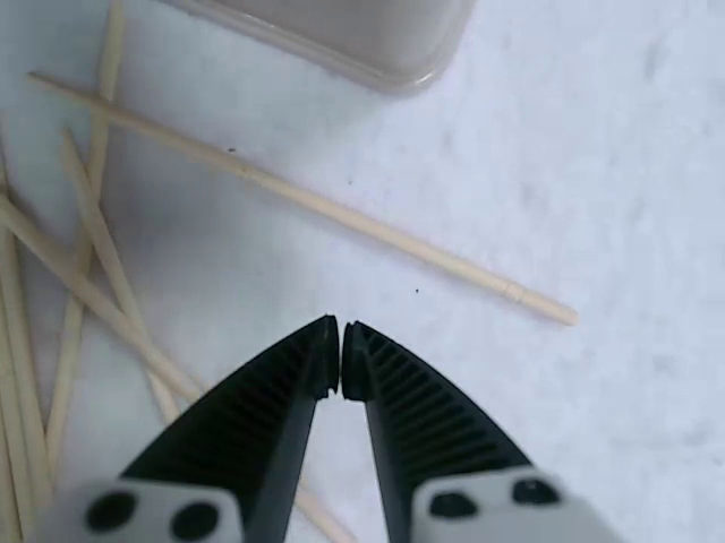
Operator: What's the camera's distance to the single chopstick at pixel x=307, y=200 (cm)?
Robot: 17.0 cm
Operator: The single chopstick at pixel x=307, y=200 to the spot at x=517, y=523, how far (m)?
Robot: 0.122 m
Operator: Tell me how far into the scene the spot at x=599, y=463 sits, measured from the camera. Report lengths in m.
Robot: 0.171 m
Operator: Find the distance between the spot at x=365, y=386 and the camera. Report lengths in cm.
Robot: 11.5 cm
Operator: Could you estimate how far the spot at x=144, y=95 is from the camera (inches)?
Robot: 6.7 in
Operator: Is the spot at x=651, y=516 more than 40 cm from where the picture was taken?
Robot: No
